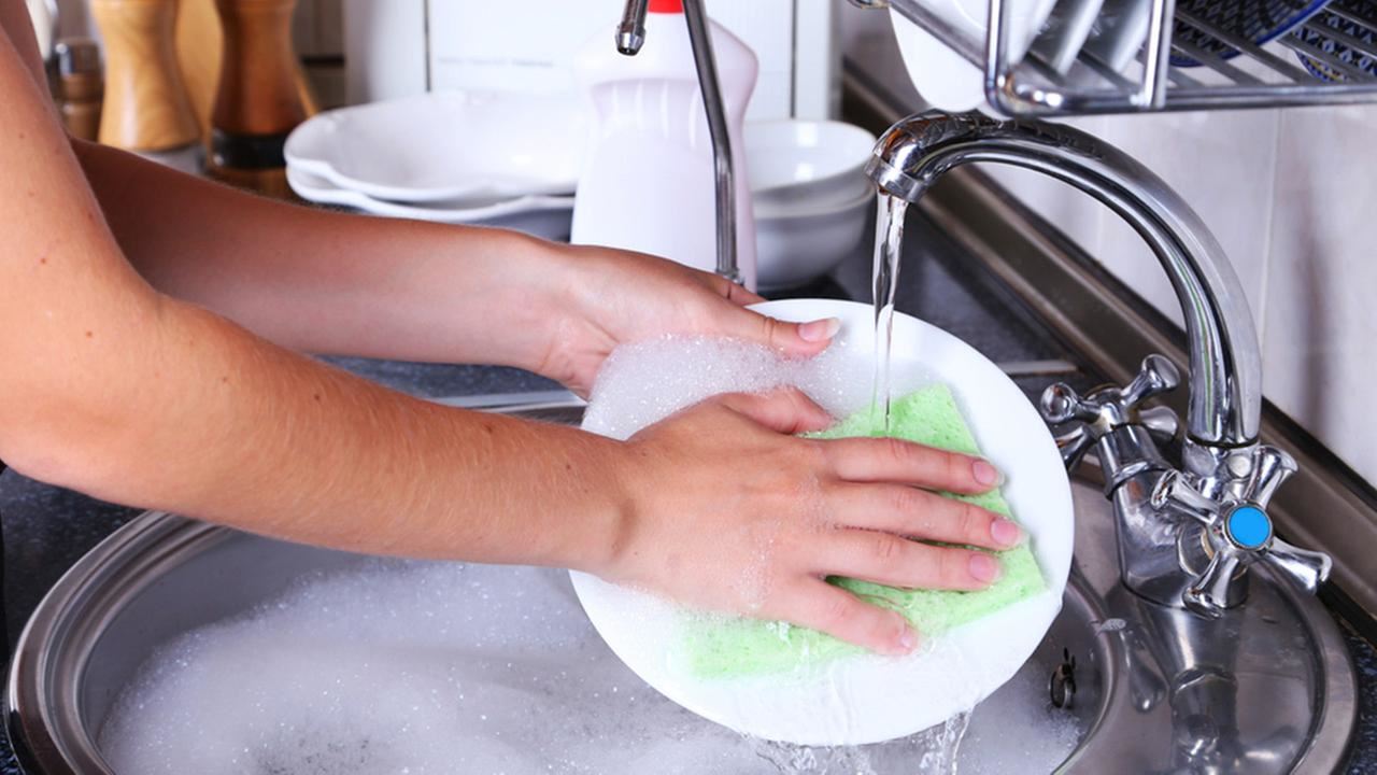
[INFO] the green sponge depth estimate: 0.982 m
[INFO] the white plate @ (869, 676)-pixel (1259, 249) closer to camera: the white plate @ (869, 676)
[INFO] more distant: pixel (629, 455) or pixel (393, 664): pixel (393, 664)
[INFO] depth at the chrome faucet @ (1225, 374): 1.000 m
[INFO] distance camera to pixel (805, 464): 0.985 m
[INFO] 3D distance between the white plate @ (869, 676) and the chrome faucet @ (1225, 374): 0.201 m
[INFO] pixel (1259, 249) to the green sponge @ (912, 603) straight line: 0.281 m
